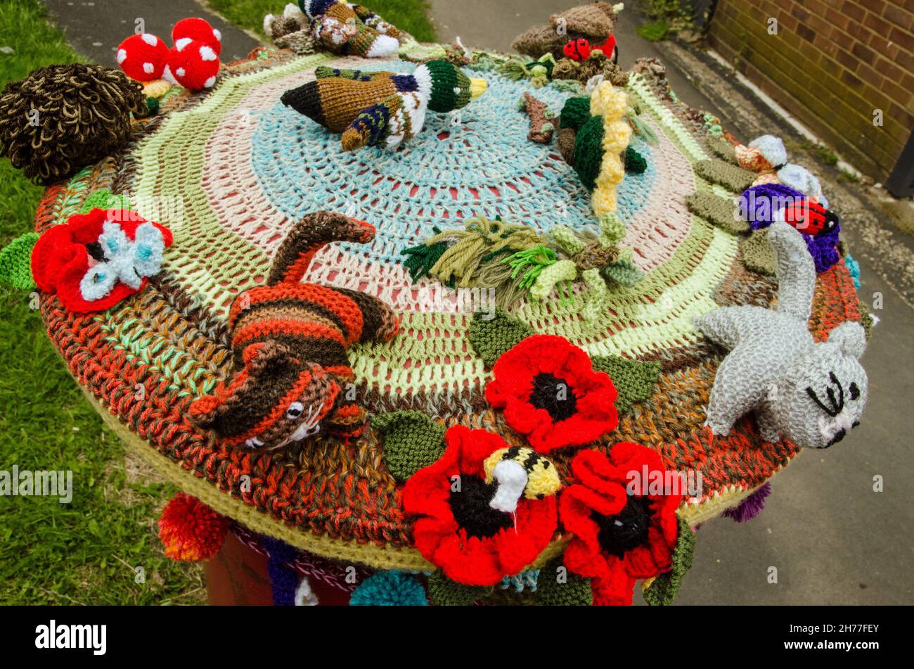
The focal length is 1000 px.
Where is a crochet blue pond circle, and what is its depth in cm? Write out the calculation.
Pixel: (432, 171)
Opposite edges: (254, 168), (654, 174)
Span in the image = √((654 - 254)² + (174 - 168)²) = 400 px
True span ≈ 27.3 cm
Distance from the camera = focal length × true span / span in the image = 1000 × 27.3 / 400 = 68.2 cm
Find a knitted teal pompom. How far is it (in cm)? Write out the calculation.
Pixel: (389, 590)
Opposite edges: (353, 591), (424, 589)
Span in the image = √((424 - 353)² + (591 - 589)²) = 71 px
True span ≈ 4.4 cm
Distance from the camera = focal length × true span / span in the image = 1000 × 4.4 / 71 = 62.0 cm
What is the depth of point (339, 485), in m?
0.57
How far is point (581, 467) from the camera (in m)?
0.57
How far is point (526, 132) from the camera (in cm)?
73.2
